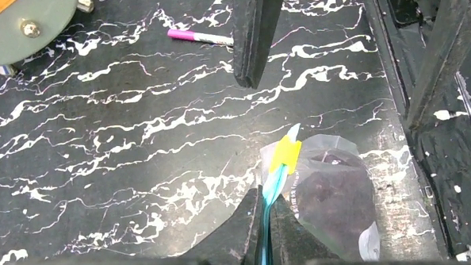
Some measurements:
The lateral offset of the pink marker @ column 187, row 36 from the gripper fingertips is 12.0 centimeters to the left.
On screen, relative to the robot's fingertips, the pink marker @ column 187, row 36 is higher.
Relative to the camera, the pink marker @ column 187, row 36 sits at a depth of 48.8 centimeters.
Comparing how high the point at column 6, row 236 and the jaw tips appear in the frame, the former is lower.
